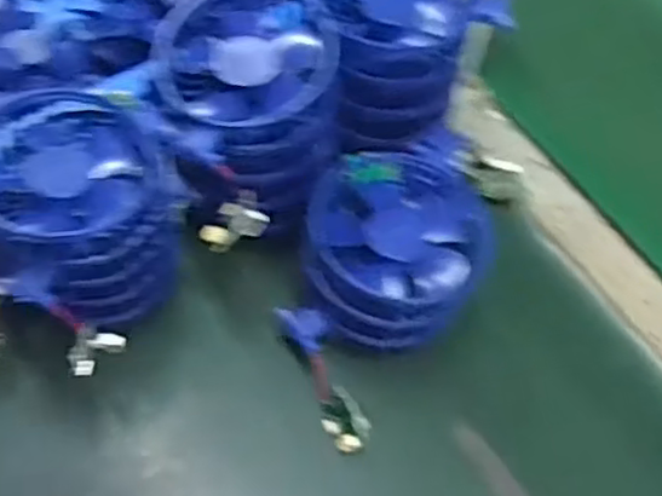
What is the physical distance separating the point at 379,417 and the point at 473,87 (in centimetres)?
24.2

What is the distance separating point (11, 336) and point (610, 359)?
32.6 centimetres

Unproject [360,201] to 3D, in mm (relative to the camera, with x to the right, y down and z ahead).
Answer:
(14, -26, 454)

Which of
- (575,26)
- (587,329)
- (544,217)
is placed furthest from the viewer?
(575,26)

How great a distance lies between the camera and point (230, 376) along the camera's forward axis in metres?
0.466

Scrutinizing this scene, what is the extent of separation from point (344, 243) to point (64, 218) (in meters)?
0.141

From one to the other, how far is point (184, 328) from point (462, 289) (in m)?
0.160

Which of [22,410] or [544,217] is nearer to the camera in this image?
[22,410]

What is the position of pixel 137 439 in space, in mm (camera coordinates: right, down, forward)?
(-105, 102, 442)

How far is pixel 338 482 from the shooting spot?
438 mm

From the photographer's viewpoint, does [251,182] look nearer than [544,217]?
Yes

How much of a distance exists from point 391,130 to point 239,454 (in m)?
0.202

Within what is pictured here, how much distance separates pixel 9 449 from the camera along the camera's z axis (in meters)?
0.423

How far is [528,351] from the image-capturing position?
488 millimetres

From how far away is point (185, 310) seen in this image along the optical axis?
48.6 cm

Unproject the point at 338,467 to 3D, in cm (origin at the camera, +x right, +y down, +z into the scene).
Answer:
(0.1, 11.2, 44.1)

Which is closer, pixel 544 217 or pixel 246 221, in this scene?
pixel 246 221

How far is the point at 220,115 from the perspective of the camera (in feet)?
1.355

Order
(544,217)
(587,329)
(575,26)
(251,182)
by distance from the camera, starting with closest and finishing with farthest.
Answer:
1. (251,182)
2. (587,329)
3. (544,217)
4. (575,26)

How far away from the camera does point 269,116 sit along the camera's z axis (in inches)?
16.32

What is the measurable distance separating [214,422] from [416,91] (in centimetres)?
21.7

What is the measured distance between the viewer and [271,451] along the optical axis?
0.443 meters

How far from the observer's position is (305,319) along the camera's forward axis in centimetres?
45.6
